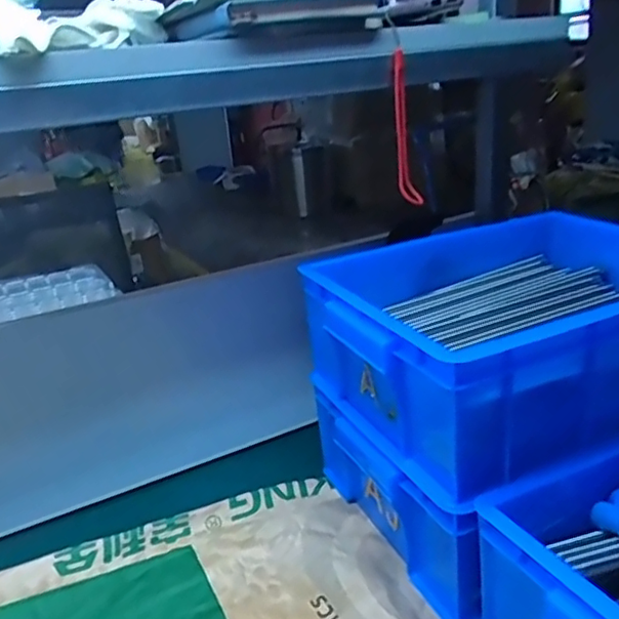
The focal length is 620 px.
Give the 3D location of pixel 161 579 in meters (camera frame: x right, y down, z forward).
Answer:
(-0.133, 0.242, 0.552)

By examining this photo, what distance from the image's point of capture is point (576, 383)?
1.504ft

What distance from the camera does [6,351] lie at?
80.7 cm

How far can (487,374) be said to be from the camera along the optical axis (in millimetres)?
414

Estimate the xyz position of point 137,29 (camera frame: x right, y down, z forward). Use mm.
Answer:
(-152, -248, 544)

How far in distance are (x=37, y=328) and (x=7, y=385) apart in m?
0.091

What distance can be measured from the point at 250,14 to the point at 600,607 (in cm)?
46.0

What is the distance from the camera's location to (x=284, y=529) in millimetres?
589

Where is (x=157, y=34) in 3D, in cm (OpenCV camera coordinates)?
(-13.7, -24.7, 55.2)

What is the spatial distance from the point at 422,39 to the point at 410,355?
1.765 ft

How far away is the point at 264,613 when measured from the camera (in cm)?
51.3

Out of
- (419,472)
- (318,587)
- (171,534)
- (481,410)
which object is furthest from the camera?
(171,534)

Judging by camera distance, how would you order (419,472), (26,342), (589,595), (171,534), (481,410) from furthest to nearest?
(26,342)
(171,534)
(419,472)
(481,410)
(589,595)

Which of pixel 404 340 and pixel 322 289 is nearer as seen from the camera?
pixel 404 340

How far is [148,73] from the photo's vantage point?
45.4 centimetres

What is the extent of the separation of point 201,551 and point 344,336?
0.250 meters

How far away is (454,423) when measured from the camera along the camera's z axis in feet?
1.396

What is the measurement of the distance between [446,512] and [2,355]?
24.60 inches

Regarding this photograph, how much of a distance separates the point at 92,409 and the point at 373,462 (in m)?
0.478

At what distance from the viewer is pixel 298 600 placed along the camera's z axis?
1.721 ft

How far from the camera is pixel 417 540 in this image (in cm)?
52.2

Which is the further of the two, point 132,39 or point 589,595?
point 132,39

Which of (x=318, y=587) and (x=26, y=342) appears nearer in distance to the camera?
(x=318, y=587)
